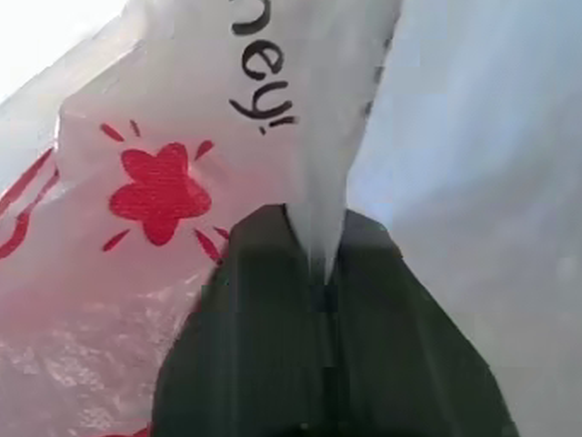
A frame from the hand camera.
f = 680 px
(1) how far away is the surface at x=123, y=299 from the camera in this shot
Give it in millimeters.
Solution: About 121 millimeters.
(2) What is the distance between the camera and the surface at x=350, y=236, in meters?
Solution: About 0.079 meters.
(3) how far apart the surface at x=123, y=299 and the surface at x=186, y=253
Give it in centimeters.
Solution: About 1.4 centimeters.
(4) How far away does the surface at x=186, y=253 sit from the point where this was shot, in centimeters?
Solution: About 12.4 centimeters.
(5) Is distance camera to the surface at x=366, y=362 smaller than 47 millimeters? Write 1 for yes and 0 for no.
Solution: 0
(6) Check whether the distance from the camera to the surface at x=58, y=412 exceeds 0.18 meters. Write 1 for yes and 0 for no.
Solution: 0
